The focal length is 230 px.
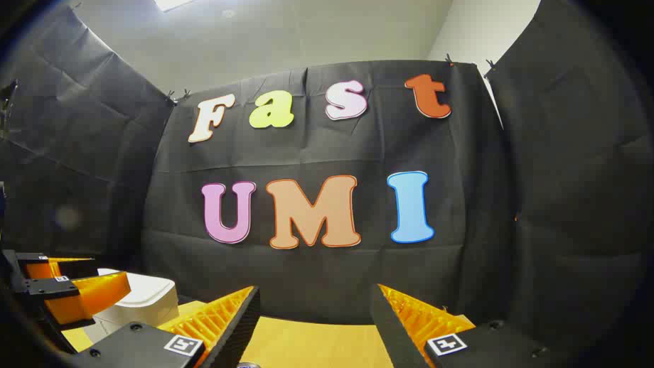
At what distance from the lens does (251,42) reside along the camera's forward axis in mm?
1658

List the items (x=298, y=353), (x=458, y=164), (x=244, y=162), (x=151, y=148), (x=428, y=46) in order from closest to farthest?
(x=298, y=353)
(x=458, y=164)
(x=244, y=162)
(x=151, y=148)
(x=428, y=46)

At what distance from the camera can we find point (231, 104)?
1172 millimetres

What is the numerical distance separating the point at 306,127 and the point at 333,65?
1.614 ft

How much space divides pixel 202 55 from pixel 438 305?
260.5cm

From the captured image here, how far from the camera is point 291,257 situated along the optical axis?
837 mm

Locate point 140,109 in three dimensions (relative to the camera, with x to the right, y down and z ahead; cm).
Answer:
(-115.3, -57.5, 104.6)

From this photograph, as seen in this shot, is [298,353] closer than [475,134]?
Yes

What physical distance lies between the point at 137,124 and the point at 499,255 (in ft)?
6.573

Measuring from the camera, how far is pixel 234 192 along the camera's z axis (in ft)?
3.176

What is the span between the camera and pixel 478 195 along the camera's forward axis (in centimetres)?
76.1

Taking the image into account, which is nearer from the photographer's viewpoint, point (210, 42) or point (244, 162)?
point (244, 162)

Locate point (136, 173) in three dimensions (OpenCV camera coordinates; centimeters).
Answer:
(-113.2, -10.4, 105.4)

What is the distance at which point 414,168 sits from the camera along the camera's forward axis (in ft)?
2.776

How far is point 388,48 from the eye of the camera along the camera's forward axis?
1.837 m

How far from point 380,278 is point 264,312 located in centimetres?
49.6

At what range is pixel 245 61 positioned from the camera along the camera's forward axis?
185.6cm
